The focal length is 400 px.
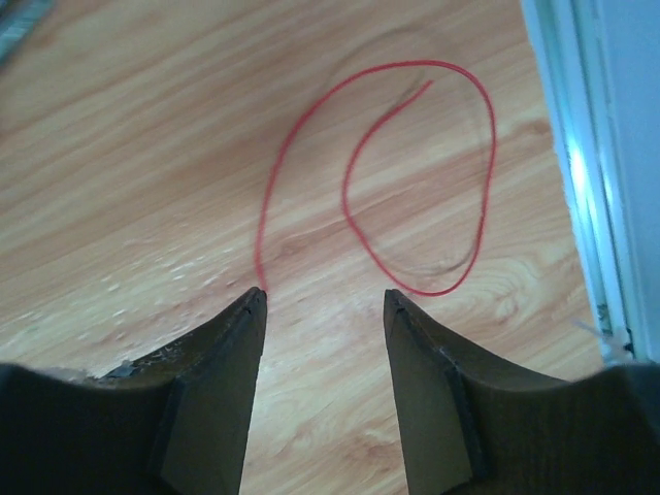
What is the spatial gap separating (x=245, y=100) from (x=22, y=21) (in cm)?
7.9

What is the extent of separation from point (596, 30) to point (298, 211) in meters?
0.21

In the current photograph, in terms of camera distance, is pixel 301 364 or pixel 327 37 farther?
pixel 301 364

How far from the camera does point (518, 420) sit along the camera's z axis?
0.160 ft

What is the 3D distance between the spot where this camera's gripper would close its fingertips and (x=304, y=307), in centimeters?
6.0

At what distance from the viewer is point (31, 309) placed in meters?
0.18

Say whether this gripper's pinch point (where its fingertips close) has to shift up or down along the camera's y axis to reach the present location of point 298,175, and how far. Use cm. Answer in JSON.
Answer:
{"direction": "up", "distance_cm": 5.2}

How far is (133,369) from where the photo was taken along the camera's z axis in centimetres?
7.6

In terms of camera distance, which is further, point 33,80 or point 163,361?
point 33,80

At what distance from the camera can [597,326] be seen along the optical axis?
0.851 ft

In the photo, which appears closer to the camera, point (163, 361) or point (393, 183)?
point (163, 361)

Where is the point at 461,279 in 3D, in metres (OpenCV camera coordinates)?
(0.073, 0.019, 0.217)

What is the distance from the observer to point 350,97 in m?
0.18

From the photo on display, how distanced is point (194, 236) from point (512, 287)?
176mm

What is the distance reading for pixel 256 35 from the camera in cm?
16.5

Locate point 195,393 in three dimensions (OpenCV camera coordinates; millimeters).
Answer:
(-22, 25, 68)

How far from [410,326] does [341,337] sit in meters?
0.12

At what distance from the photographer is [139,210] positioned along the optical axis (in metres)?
0.18

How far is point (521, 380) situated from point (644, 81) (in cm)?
25.9

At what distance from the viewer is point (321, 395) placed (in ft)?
0.74

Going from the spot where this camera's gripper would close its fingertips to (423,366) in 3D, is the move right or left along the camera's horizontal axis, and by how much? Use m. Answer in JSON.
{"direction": "right", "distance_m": 0.028}

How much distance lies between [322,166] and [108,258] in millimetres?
106

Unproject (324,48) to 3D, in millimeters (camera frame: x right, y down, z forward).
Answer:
(-1, -84, 172)

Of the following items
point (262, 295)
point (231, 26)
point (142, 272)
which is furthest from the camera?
point (142, 272)

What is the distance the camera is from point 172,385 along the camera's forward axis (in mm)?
62

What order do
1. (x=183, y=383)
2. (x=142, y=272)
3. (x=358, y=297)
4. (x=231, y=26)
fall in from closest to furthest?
(x=183, y=383), (x=231, y=26), (x=142, y=272), (x=358, y=297)

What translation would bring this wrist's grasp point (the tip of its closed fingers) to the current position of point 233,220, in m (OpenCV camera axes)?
(-0.037, -0.031, 0.037)
